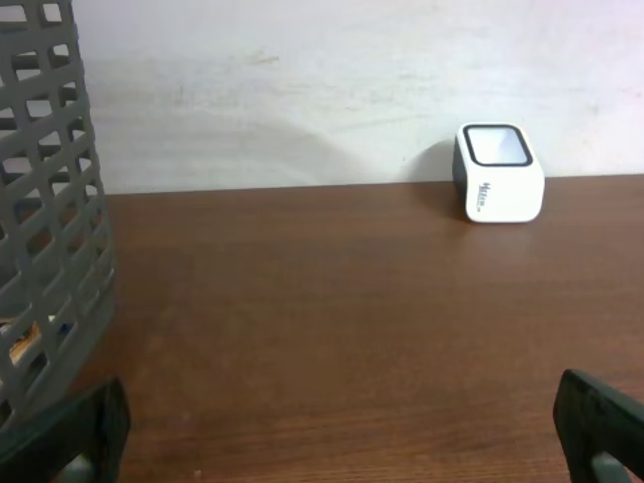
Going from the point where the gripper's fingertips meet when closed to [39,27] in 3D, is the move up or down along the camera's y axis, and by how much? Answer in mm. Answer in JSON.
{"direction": "up", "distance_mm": 160}

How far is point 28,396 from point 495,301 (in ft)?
1.19

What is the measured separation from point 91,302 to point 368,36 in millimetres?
433

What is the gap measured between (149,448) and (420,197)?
43.7 cm

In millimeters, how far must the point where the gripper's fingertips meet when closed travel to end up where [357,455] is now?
202

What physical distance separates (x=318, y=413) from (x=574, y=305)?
0.836ft

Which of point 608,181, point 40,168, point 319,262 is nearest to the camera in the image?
point 40,168

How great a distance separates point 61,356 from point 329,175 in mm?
418

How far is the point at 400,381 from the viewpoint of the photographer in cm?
31.9

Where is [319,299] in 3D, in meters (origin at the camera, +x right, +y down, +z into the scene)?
(-0.001, 0.054, 0.407)

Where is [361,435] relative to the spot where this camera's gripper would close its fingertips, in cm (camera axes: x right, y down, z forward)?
(2.2, 9.2, 18.7)

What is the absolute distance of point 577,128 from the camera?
60.3 cm

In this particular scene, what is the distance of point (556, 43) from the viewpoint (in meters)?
0.55

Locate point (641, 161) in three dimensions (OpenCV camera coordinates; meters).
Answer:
(0.485, -0.121, 0.630)

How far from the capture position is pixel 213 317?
391 millimetres

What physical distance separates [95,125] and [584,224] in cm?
64.0

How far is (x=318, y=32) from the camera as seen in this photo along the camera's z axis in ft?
1.77

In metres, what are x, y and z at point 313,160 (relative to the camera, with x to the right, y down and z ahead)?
(-0.012, -0.116, 0.624)

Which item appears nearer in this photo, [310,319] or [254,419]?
[254,419]

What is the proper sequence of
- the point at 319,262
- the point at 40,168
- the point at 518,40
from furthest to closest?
1. the point at 518,40
2. the point at 319,262
3. the point at 40,168

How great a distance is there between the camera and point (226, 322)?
1.262ft

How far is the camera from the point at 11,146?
0.24 meters

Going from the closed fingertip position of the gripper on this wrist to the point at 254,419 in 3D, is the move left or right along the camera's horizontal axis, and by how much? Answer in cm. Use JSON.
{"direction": "left", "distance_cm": 5.0}

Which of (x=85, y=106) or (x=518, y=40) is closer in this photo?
(x=85, y=106)

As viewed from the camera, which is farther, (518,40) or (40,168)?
(518,40)

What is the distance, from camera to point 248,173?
0.63 metres

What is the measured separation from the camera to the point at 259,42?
21.49 inches
